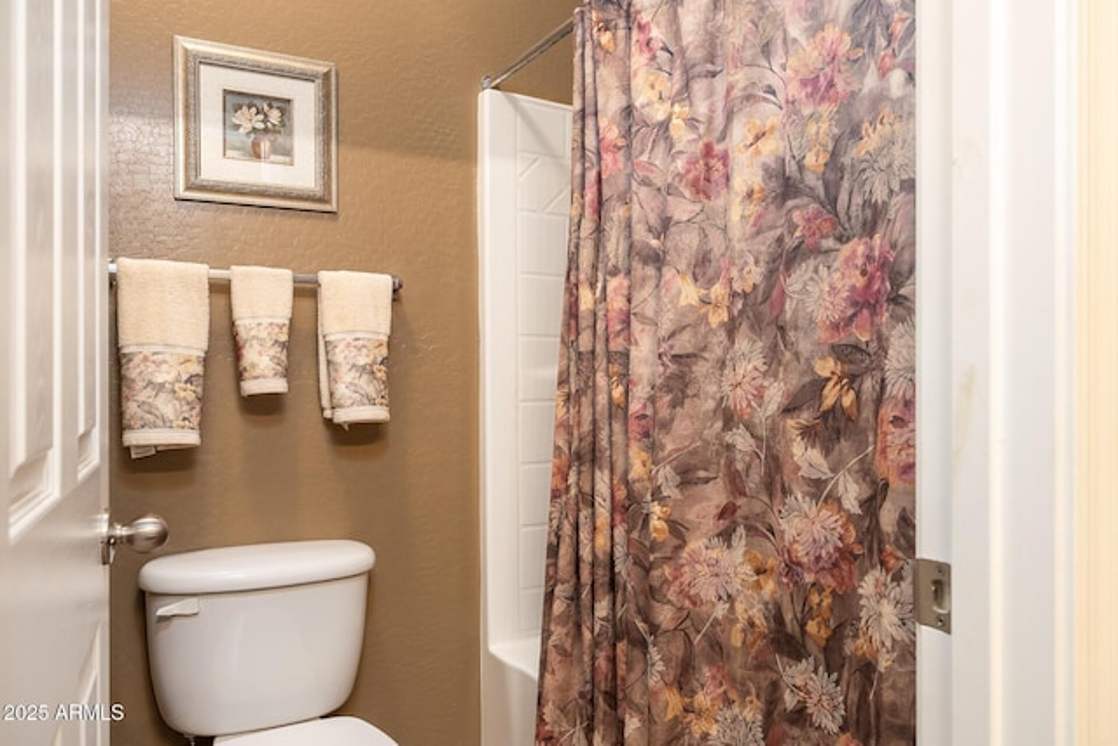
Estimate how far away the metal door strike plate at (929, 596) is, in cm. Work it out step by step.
Opposite edges: (932, 559), (931, 628)
Physical span ≈ 6.3 cm
Apparent span = √((932 − 931)² + (628 − 559)²) = 69 px
Focal length ≈ 780 px
Depth = focal length × physical span ÷ apparent span = 780 × 6.3 ÷ 69 = 71.2 cm
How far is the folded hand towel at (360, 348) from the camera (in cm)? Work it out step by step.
Opposite edges: (346, 270), (346, 427)
Physical span ≈ 35.2 cm
Apparent span = 427 − 270 = 157 px
Depth = focal length × physical span ÷ apparent span = 780 × 35.2 ÷ 157 = 174.9 cm
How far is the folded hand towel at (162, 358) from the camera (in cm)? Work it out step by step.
Opposite edges: (162, 260), (167, 450)
Physical span ≈ 37.8 cm
Apparent span = √((167 − 162)² + (450 − 260)²) = 190 px
Depth = focal length × physical span ÷ apparent span = 780 × 37.8 ÷ 190 = 155.2 cm
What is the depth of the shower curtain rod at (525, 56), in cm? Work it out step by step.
Opposite edges: (481, 89), (574, 23)
Physical span ≈ 27.6 cm
Apparent span = √((574 − 481)² + (89 − 23)²) = 114 px
Depth = focal length × physical span ÷ apparent span = 780 × 27.6 ÷ 114 = 188.8 cm
